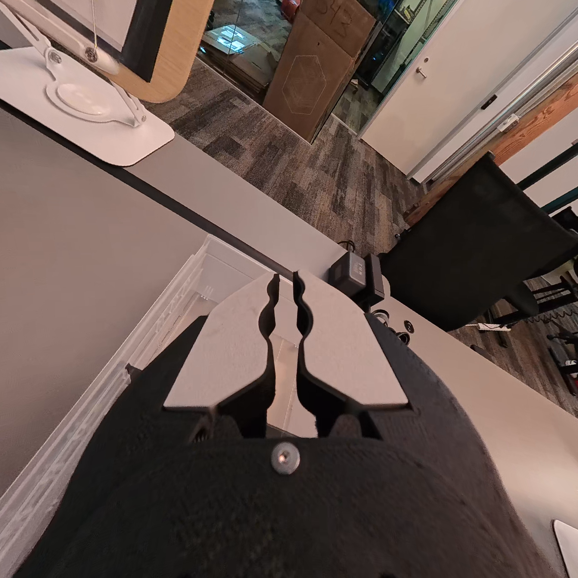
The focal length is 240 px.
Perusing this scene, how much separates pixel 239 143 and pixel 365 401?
2.17m

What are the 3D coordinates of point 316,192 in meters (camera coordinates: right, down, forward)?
(0.239, -0.832, 2.086)

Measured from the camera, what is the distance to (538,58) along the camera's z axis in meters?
2.51

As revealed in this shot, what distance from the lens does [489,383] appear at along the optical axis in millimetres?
660

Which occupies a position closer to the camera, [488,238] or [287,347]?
[287,347]

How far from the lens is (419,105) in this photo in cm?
305.3

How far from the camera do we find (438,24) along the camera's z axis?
8.269 ft

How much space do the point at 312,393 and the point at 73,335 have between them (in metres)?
0.28

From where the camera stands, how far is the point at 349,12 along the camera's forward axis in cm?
175.6

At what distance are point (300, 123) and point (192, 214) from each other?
249.7 cm

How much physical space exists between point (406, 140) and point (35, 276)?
417.3cm

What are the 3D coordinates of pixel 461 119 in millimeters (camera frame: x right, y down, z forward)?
(2192, -2154, 3073)

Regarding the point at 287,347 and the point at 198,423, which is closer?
the point at 198,423

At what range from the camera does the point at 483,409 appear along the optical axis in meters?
0.58

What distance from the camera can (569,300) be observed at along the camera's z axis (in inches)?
83.09

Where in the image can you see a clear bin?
(175, 300)

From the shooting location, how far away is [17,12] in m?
0.23

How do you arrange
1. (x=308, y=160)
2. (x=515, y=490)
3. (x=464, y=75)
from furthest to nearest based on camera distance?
(x=464, y=75)
(x=308, y=160)
(x=515, y=490)
